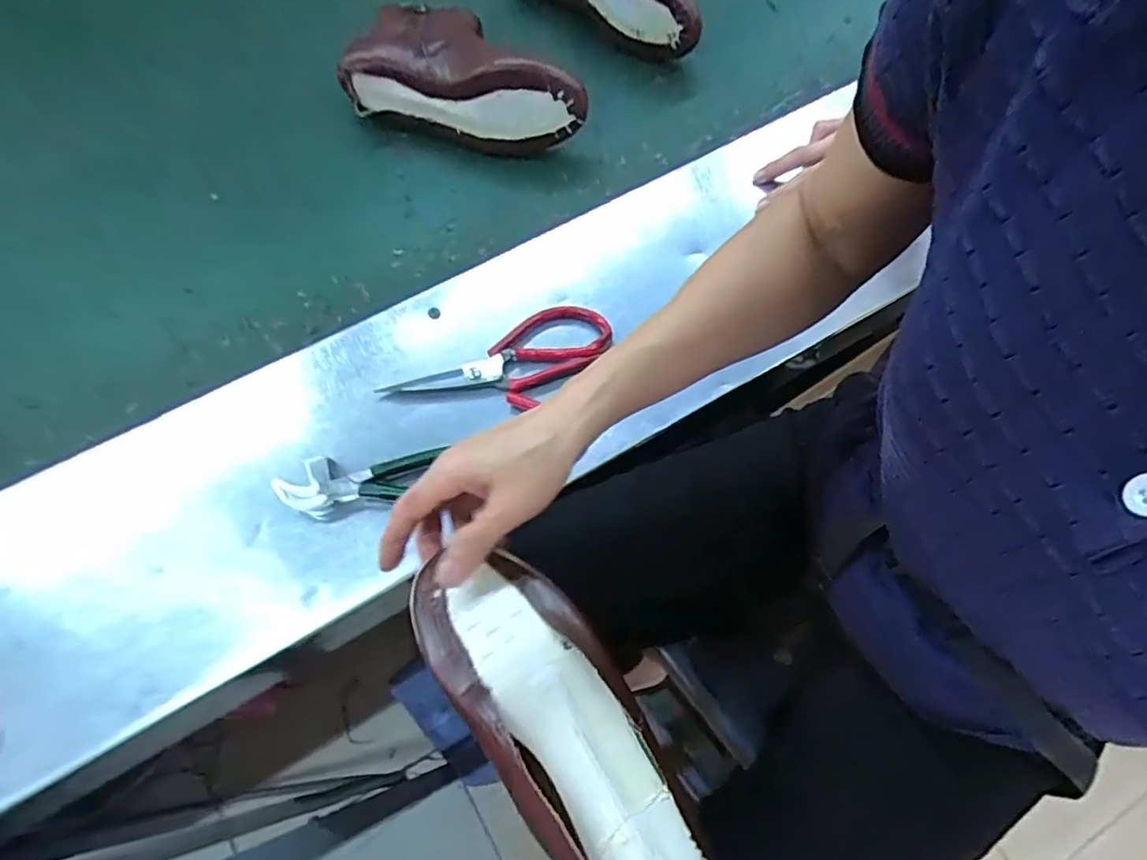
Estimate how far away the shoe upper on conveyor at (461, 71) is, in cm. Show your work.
Endpoints: (345, 49), (586, 118)
Physical span: about 26.1 cm
Span in pixels = sqrt((586 - 345)^2 + (118 - 49)^2) = 251 px
Focal length: about 580 px
Depth = focal length * physical span / span in pixels = 580 * 26.1 / 251 = 60.3 cm
